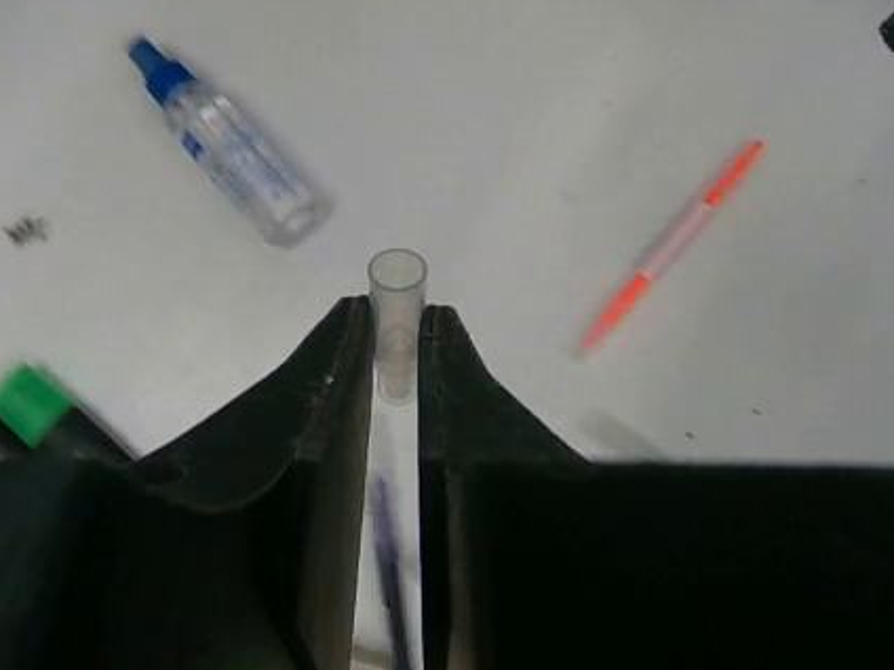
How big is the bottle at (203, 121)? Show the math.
Physical size: about 13.1 cm
Edges: (132, 44), (307, 233)
Size in pixels = sqrt((307 - 132)^2 + (233 - 44)^2) = 258 px
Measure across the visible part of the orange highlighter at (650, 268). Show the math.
Physical size: about 13.7 cm
Edges: (582, 345), (762, 144)
Size in pixels = sqrt((762 - 582)^2 + (345 - 144)^2) = 270 px
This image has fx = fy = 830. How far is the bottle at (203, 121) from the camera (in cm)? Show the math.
Distance from the camera = focal length * physical size / size in pixels = 830 * 13.1 / 258 = 42.1 cm
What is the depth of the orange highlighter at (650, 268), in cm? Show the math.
Distance from the camera = focal length * physical size / size in pixels = 830 * 13.7 / 270 = 42.1 cm
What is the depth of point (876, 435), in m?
0.38
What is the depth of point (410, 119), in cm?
42.4
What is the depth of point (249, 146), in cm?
39.9
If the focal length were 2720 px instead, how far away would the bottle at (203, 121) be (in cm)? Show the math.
Distance from the camera = focal length * physical size / size in pixels = 2720 * 13.1 / 258 = 138.1 cm
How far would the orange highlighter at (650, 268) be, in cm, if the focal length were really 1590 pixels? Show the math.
Distance from the camera = focal length * physical size / size in pixels = 1590 * 13.7 / 270 = 80.7 cm
